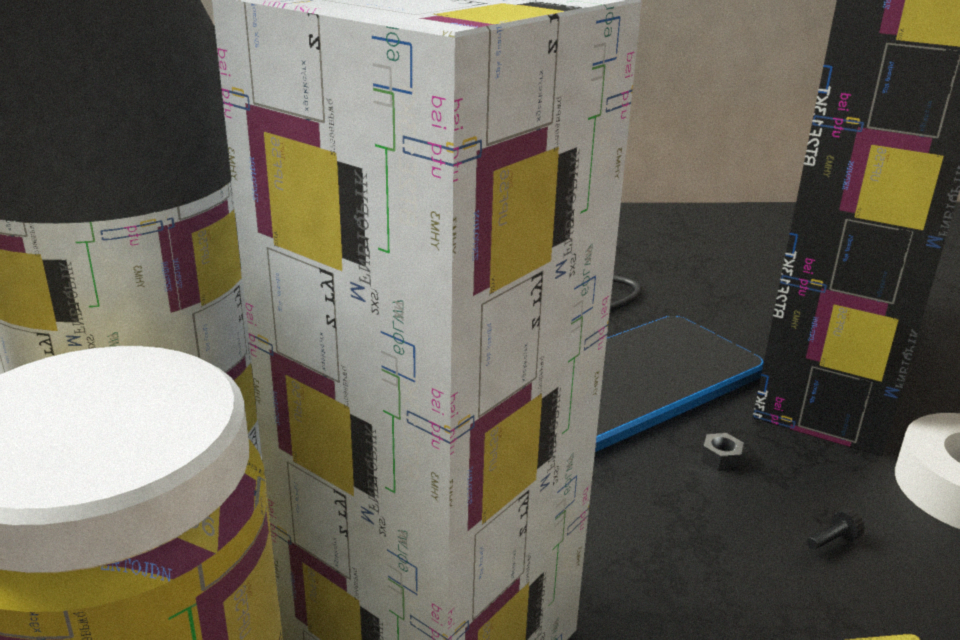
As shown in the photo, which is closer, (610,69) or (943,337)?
(610,69)

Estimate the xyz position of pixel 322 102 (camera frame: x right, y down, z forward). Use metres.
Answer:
(-0.033, -0.046, 0.187)

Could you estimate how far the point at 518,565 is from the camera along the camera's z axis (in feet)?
0.817

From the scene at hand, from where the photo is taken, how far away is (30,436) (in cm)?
17.4

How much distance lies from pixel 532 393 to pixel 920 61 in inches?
8.47

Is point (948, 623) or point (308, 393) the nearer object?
point (308, 393)

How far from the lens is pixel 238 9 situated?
7.61 inches

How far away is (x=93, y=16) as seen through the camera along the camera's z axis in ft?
0.679

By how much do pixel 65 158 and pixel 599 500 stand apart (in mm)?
241

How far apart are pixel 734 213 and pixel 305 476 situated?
505 mm

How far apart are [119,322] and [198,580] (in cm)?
9.0

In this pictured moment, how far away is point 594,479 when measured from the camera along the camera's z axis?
0.377 metres

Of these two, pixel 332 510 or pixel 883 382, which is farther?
pixel 883 382

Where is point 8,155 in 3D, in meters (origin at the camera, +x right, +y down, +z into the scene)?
(-0.113, -0.040, 0.212)

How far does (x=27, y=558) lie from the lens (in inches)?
6.22

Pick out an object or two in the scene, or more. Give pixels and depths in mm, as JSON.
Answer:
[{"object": "nut", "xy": [722, 452], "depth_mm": 382}]

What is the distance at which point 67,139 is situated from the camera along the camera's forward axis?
211mm

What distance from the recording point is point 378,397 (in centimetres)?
21.1
